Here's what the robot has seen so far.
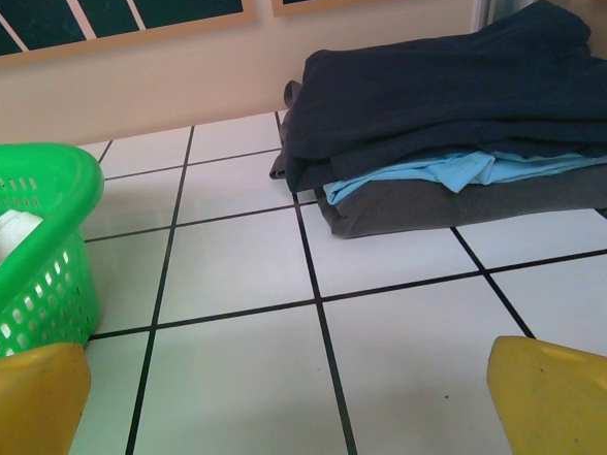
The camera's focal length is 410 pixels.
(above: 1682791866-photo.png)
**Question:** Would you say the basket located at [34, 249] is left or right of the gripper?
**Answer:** Left, I think.

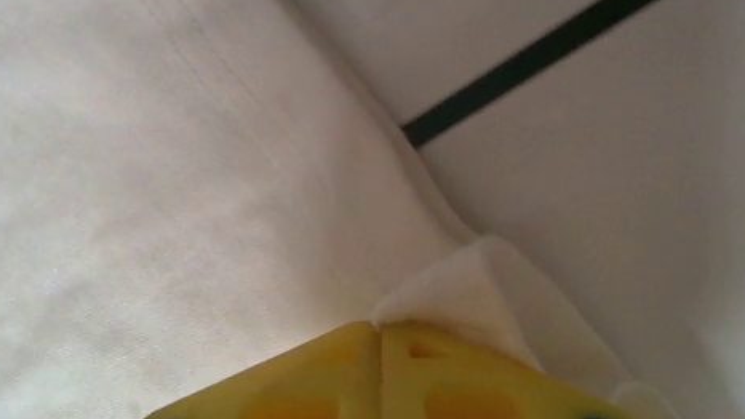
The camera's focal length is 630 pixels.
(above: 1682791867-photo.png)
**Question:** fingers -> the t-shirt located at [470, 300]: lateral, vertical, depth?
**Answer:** Shift 0.5 in to the right, 0.4 in up and 0.1 in forward.

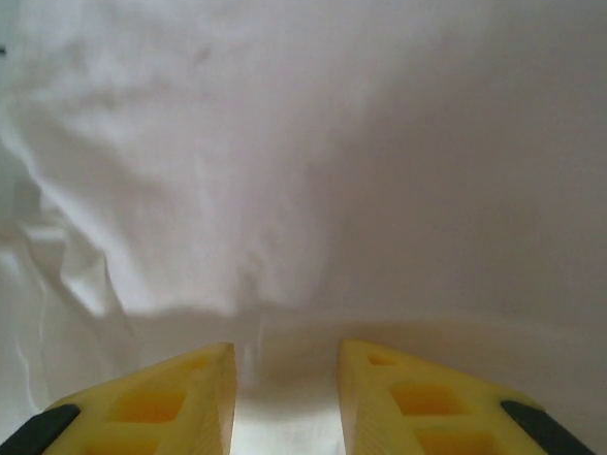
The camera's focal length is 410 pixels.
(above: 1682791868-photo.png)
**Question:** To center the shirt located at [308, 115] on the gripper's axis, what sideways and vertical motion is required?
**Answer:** 0.3 in to the right and 1.6 in up in the tool frame.

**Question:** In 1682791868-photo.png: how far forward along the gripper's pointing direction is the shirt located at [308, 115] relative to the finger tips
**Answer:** The shirt located at [308, 115]: 2.5 in.

